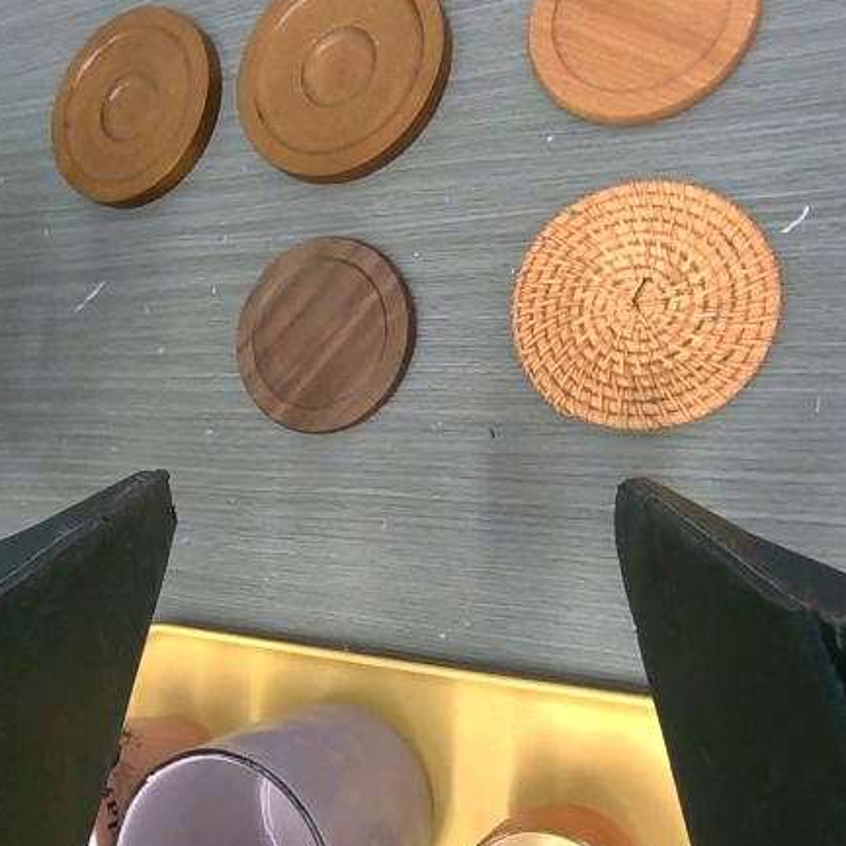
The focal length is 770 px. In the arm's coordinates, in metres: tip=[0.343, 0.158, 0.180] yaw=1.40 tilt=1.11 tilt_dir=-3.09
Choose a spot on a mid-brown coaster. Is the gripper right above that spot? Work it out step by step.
Mid-brown coaster: pixel (643, 18)
Going straight down, the gripper lands at: (569, 520)
Gap right in the picture ≈ 0.041 m
Gap up in the picture ≈ 0.196 m
Picture right, in the arm's axes = (cos(yaw), sin(yaw)) = (cos(1.40), sin(1.40)) = (0.170, 0.985)
Picture up, in the arm's axes = (-sin(yaw), cos(yaw)) = (-0.985, 0.170)
Move = gap right × picture right + gap up × picture up = 0.041 × (0.170, 0.985) + 0.196 × (-0.985, 0.170) = (-0.186, 0.074) m
Target = tip + move = (0.343, 0.158) + (-0.186, 0.074) = (0.157, 0.232) m
Distance to move = √((-0.186)² + 0.074²) = 0.200 m
Lined up (within 0.02 m)? 0.200 ≥ 0.02, so no
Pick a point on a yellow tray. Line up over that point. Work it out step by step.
Yellow tray: pixel (505, 743)
Going straight down, the gripper lands at: (569, 520)
Gap right in the picture ≈ -0.028 m
Gap up in the picture ≈ -0.084 m
Picture right, in the arm's axes = (cos(yaw), sin(yaw)) = (cos(1.40), sin(1.40)) = (0.170, 0.985)
Picture up, in the arm's axes = (-sin(yaw), cos(yaw)) = (-0.985, 0.170)
Move = gap right × picture right + gap up × picture up = -0.028 × (0.170, 0.985) + (-0.084) × (-0.985, 0.170) = (0.078, -0.042) m
Target = tip + move = (0.343, 0.158) + (0.078, -0.042) = (0.421, 0.116) m
Distance to move = √(0.078² + (-0.042)²) = 0.089 m
Lined up before moving (within 0.02 m)? 0.089 ≥ 0.02, so no
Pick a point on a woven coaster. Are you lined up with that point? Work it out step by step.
Woven coaster: pixel (649, 284)
Going straight down, the gripper lands at: (569, 520)
Gap right in the picture ≈ 0.036 m
Gap up in the picture ≈ 0.087 m
Picture right, in the arm's axes = (cos(yaw), sin(yaw)) = (cos(1.40), sin(1.40)) = (0.170, 0.985)
Picture up, in the arm's axes = (-sin(yaw), cos(yaw)) = (-0.985, 0.170)
Move = gap right × picture right + gap up × picture up = 0.036 × (0.170, 0.985) + 0.087 × (-0.985, 0.170) = (-0.080, 0.050) m
Target = tip + move = (0.343, 0.158) + (-0.080, 0.050) = (0.263, 0.208) m
Distance to move = √((-0.080)² + 0.050²) = 0.094 m
Lined up (within 0.02 m)? 0.094 ≥ 0.02, so no
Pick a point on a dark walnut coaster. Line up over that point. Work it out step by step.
Dark walnut coaster: pixel (327, 331)
Going straight down, the gripper lands at: (569, 520)
Gap right in the picture ≈ -0.103 m
Gap up in the picture ≈ 0.086 m
Picture right, in the arm's axes = (cos(yaw), sin(yaw)) = (cos(1.40), sin(1.40)) = (0.170, 0.985)
Picture up, in the arm's axes = (-sin(yaw), cos(yaw)) = (-0.985, 0.170)
Move = gap right × picture right + gap up × picture up = -0.103 × (0.170, 0.985) + 0.086 × (-0.985, 0.170) = (-0.102, -0.087) m
Target = tip + move = (0.343, 0.158) + (-0.102, -0.087) = (0.241, 0.071) m
Distance to move = √((-0.102)² + (-0.087)²) = 0.134 m
Lined up before moving (within 0.02 m)? 0.134 ≥ 0.02, so no
